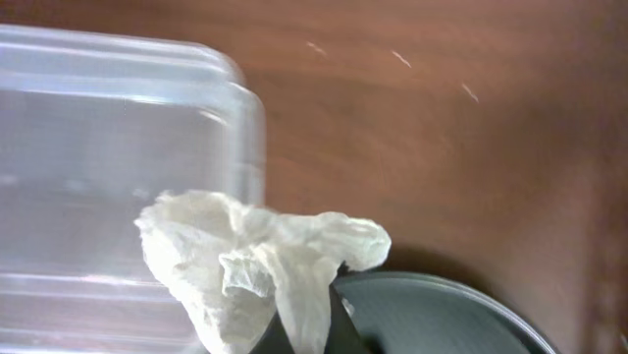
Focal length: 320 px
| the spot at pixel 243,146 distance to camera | 11 in |
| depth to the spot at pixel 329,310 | 3 in |
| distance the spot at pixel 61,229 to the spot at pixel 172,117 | 6 in |
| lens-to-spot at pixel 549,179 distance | 12 in |
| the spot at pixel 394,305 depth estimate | 11 in |
